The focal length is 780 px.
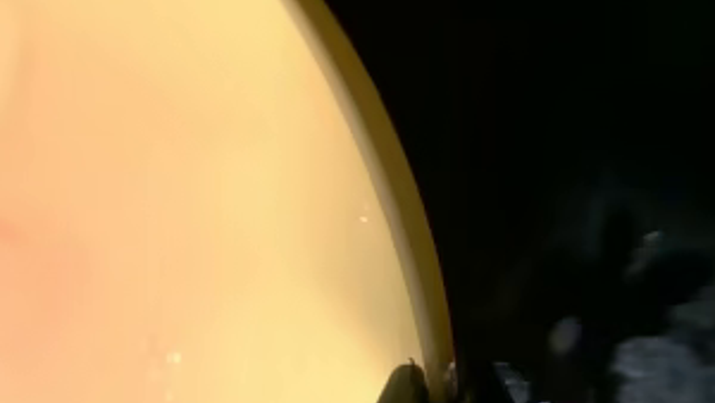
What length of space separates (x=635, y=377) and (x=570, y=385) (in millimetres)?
12

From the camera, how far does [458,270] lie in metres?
0.151

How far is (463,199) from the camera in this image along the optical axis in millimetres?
149

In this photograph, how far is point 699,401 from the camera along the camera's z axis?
139 millimetres

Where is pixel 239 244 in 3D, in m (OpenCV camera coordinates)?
(-0.017, 0.006, 0.116)

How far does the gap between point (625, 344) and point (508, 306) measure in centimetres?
2.3

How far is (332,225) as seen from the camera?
0.108 m

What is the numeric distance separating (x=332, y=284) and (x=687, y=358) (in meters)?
0.072

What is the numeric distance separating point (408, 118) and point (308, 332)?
53 millimetres

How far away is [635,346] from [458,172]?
46 mm

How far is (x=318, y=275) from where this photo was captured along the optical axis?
111mm

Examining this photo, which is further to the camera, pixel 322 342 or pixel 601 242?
pixel 601 242

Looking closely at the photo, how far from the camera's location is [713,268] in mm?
135

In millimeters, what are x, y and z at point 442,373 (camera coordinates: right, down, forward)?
(11, 21, 97)

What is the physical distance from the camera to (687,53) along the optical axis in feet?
0.429

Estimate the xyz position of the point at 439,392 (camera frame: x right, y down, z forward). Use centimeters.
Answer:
(1.0, 2.3, 9.4)

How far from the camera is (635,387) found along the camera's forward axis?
14.3cm

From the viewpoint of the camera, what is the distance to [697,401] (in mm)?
139

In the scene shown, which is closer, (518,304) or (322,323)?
(322,323)
